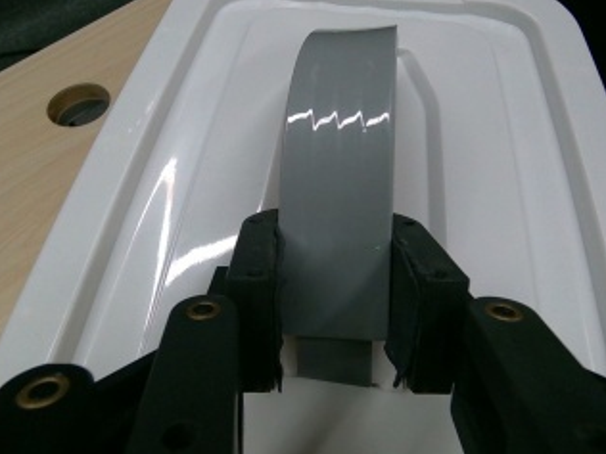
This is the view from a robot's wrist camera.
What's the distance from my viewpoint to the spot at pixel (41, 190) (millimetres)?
It's roughly 286 mm from the lens.

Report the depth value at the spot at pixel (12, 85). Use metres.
Approximately 0.339 m.

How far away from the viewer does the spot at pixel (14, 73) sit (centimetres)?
Around 34.6 cm.

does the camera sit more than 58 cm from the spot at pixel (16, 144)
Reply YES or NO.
NO

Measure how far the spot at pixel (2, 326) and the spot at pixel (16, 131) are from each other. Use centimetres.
I'd say 16.0 cm.

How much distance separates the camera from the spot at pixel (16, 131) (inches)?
The depth is 12.3 in.

